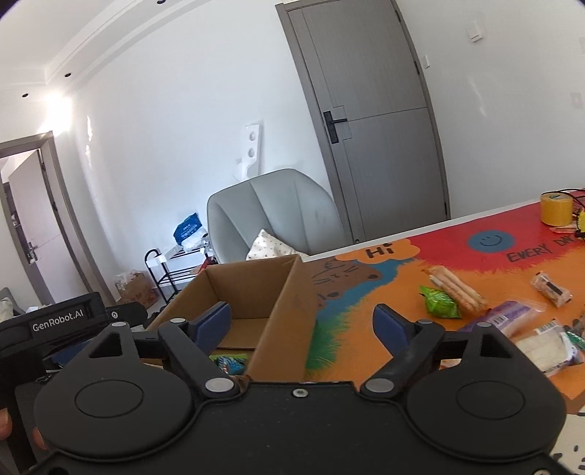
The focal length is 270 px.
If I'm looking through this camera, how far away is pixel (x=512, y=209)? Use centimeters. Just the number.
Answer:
48.2
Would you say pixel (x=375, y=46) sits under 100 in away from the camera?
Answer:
Yes.
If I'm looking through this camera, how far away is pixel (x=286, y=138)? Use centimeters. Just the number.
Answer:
180.7
